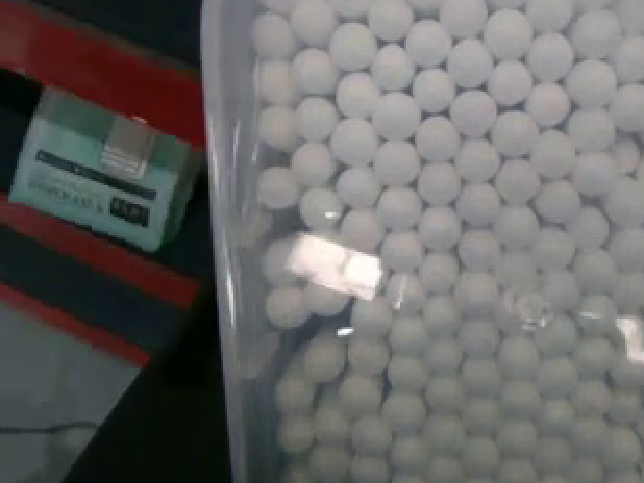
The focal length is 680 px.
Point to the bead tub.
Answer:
(536,192)

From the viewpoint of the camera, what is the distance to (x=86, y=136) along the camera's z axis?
76.6 centimetres

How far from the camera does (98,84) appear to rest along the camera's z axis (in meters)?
0.388

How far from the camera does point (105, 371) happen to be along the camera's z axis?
1.225 metres

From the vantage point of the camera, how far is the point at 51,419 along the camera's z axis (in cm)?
122.3

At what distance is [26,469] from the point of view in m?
1.215

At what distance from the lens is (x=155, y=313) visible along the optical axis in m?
1.155

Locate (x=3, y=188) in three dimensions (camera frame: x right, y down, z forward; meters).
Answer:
(-0.346, -0.061, 0.826)

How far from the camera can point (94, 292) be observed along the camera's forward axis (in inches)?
46.71

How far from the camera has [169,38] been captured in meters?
0.363
